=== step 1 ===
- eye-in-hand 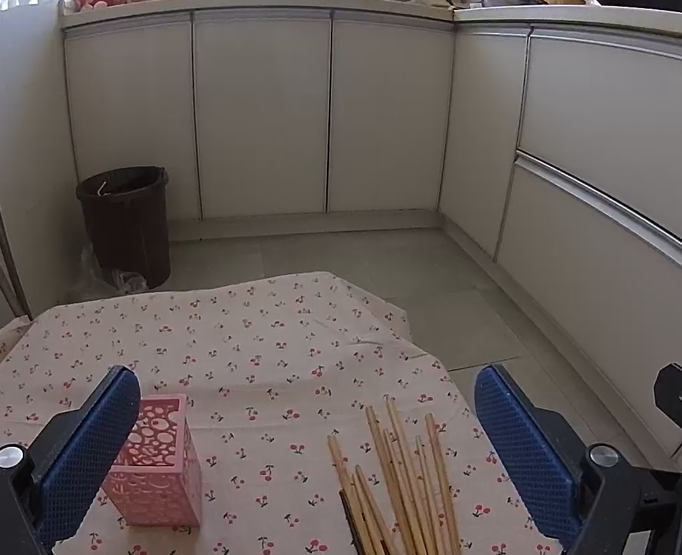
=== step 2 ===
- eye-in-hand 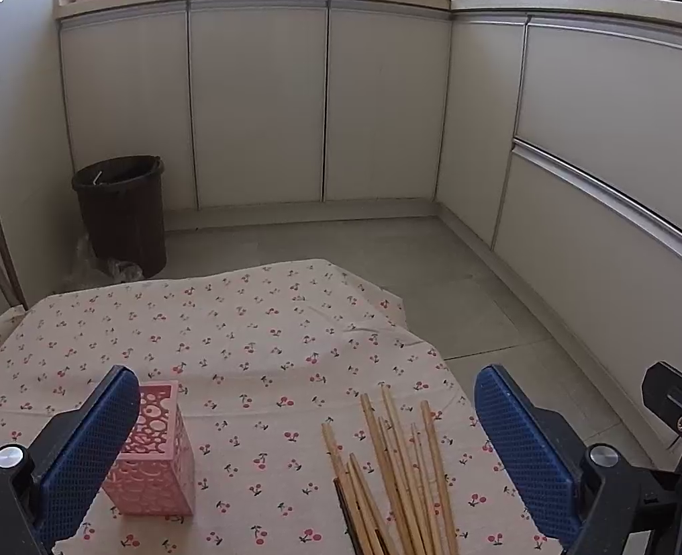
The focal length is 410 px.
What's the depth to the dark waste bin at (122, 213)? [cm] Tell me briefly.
Looks like 91.3 cm.
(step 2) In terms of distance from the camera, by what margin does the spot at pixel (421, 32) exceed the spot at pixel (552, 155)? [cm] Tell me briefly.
28.1 cm, approximately.
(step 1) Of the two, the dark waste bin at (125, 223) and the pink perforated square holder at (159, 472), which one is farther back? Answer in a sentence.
I'd go with the dark waste bin.
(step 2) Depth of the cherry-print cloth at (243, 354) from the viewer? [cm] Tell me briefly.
About 46.5 cm.
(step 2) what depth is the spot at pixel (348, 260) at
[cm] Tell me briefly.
Estimated at 120.8 cm.
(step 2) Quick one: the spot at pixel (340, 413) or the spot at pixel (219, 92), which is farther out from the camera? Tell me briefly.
The spot at pixel (219, 92).
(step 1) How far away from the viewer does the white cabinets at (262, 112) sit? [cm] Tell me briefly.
Approximately 112.7 cm.
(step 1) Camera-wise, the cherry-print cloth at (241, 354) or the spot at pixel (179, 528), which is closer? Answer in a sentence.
The spot at pixel (179, 528) is closer.
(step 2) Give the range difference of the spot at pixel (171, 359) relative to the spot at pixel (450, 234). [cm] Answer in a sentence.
That's about -94.0 cm.
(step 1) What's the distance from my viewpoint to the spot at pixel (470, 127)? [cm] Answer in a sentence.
I'd say 114.8 cm.
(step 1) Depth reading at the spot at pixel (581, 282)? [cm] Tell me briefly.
Around 78.3 cm.
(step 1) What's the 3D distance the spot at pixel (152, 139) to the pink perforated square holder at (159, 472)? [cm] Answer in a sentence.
My estimate is 109.2 cm.
